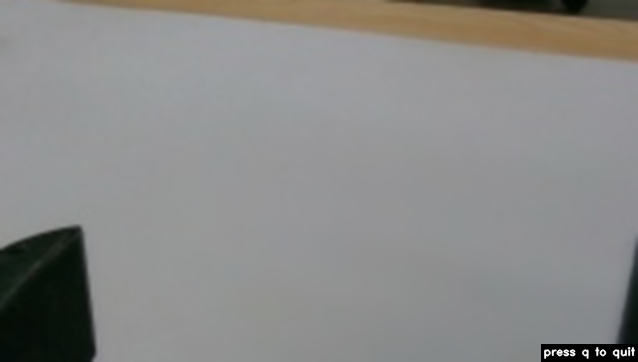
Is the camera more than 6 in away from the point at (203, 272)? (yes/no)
Yes
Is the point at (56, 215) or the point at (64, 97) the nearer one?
The point at (56, 215)
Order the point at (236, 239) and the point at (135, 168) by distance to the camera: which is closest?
The point at (236, 239)
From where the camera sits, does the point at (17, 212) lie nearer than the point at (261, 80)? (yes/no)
Yes
